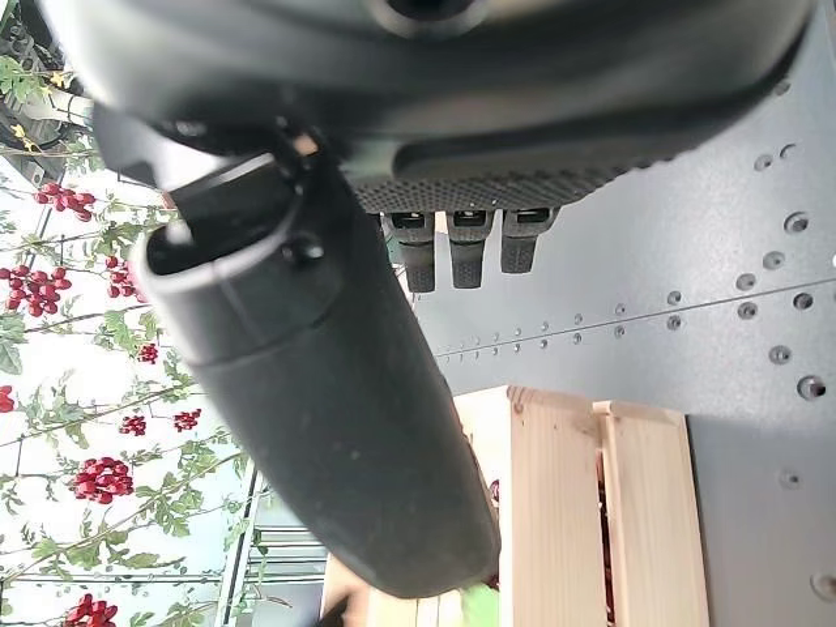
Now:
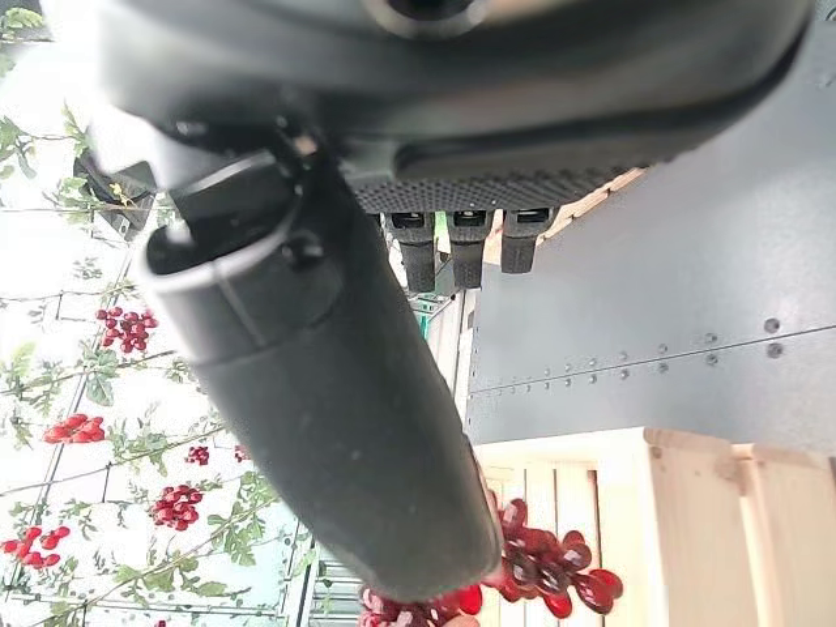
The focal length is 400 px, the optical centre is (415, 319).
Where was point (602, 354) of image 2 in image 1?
[527, 325]
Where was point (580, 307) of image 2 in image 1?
[511, 277]
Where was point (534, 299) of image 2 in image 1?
hidden
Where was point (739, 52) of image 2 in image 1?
on the gripper
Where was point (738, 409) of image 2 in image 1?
[637, 377]
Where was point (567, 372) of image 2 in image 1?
[495, 342]
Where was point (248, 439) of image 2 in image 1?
on the gripper
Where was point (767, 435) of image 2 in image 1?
[659, 402]
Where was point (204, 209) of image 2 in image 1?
on the gripper
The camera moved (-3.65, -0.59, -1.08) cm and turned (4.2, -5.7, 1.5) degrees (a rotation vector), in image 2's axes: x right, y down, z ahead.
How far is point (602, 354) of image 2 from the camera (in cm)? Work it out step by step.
In image 1: (527, 325)
Lens distortion: small
With the camera's turn undone = (527, 325) rotated by (-4.2, 5.7, -1.5) degrees = (572, 352)
Disparity in x = 572 - 602 = -30 px
Pixels from centre = 572 - 415 = 157 px
Depth = (focal length * move right - pixels from centre * move ahead) / disparity = (400 * (-3.65) - 157 * (-1.08)) / (-30) = (-1460 - (-169.56)) / (-30) = -1290.44 / (-30) = 43.0 cm
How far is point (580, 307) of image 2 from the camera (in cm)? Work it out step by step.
In image 1: (511, 277)
Lens distortion: small
With the camera's turn undone = (511, 277) rotated by (-4.2, 5.7, -1.5) degrees = (553, 303)
Disparity in x = 553 - 580 = -27 px
Pixels from centre = 553 - 415 = 138 px
Depth = (focal length * move right - pixels from centre * move ahead) / disparity = (400 * (-3.65) - 138 * (-1.08)) / (-27) = (-1460 - (-149.04)) / (-27) = -1310.96 / (-27) = 48.6 cm
